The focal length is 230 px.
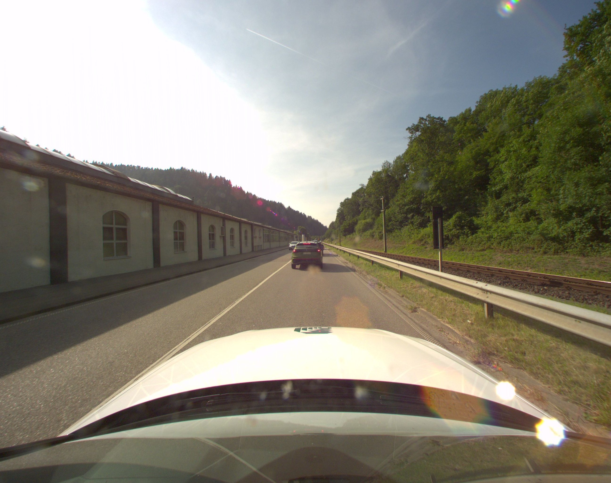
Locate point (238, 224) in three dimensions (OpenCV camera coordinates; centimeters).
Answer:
(-855, -184, 2755)

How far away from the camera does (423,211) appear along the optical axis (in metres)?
39.6

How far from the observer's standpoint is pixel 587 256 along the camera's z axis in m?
13.3

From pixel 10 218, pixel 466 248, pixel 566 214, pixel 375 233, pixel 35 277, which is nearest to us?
pixel 10 218

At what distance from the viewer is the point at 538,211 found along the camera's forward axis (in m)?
16.1

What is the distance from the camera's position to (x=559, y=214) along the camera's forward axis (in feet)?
50.4

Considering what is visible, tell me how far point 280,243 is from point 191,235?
41.7 m

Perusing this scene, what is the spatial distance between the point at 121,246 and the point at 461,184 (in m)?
40.1

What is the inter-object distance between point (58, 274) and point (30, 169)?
3.52 m

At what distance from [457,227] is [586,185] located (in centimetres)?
1213

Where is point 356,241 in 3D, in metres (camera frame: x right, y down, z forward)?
(14.67, 0.43, 72.22)

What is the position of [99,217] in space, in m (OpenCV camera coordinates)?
(-9.05, -0.98, 9.85)

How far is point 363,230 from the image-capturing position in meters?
73.4

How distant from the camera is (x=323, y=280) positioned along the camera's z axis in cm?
890

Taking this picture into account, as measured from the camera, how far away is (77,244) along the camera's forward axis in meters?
8.91

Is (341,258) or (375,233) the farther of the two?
(375,233)

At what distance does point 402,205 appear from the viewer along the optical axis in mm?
40769

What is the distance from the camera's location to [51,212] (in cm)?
797

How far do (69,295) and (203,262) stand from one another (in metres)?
11.0

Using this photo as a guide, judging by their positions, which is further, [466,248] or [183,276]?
[466,248]

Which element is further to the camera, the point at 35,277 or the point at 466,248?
the point at 466,248

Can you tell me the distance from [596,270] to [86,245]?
23.2 metres

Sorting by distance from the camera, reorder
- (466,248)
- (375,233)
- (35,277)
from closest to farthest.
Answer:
(35,277), (466,248), (375,233)
